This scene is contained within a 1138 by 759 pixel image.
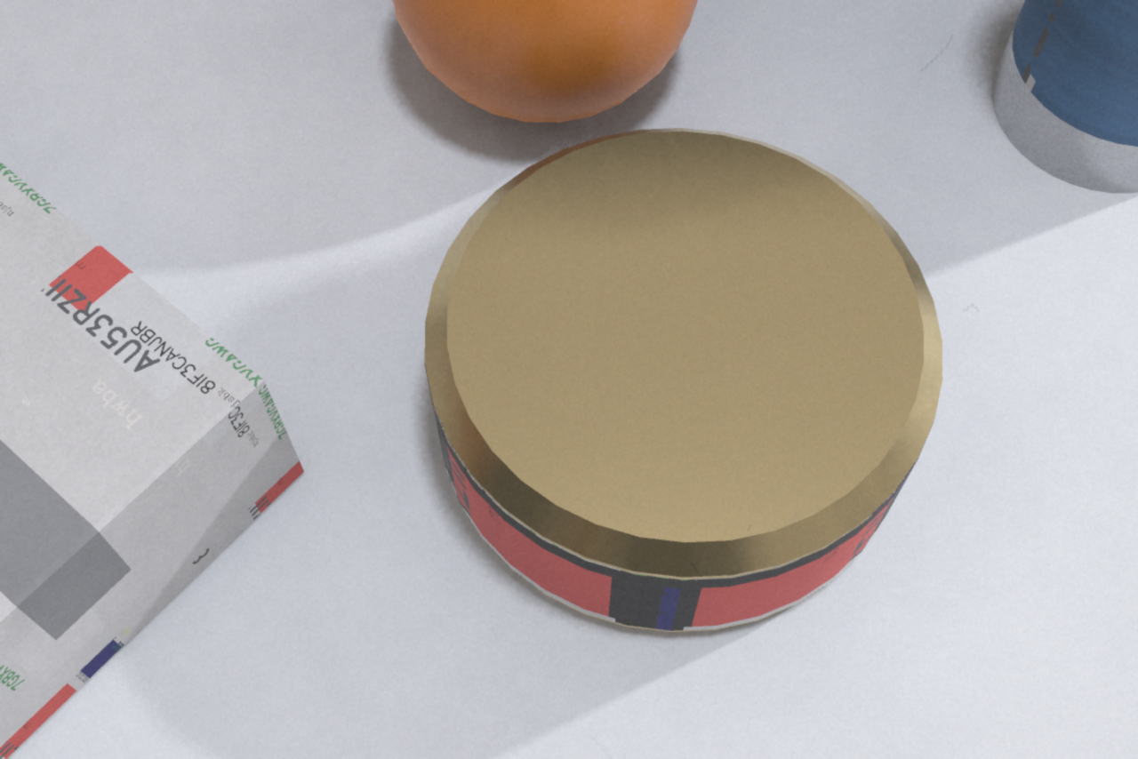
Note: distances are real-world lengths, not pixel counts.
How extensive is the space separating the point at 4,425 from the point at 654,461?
10.0 centimetres

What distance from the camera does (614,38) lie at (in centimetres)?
23.6

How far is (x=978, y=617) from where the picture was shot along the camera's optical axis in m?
0.222

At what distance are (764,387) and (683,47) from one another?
10.9cm

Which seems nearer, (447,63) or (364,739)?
(364,739)

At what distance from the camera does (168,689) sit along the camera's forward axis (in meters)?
0.216

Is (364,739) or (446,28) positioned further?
(446,28)

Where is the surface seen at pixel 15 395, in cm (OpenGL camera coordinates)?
(-8.6, -0.2, -20.1)

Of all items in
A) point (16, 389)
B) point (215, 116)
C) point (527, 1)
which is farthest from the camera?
point (215, 116)

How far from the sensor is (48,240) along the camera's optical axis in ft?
0.704

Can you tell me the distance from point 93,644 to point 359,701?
44 mm

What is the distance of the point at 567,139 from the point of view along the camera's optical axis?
10.65 inches

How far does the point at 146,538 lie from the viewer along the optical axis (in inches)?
7.99

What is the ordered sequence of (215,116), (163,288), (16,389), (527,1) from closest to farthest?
(16,389) → (527,1) → (163,288) → (215,116)

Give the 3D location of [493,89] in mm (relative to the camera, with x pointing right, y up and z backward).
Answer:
(-14, 55, -244)

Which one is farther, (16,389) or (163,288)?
(163,288)

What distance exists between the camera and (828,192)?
0.221 meters

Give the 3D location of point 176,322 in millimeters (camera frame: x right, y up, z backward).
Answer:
(-63, 9, -207)

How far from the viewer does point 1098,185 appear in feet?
0.861

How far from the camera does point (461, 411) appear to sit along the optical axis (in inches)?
7.94

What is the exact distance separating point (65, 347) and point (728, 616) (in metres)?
0.115

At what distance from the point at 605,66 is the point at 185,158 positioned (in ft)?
0.301

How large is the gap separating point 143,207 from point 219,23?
0.051 metres
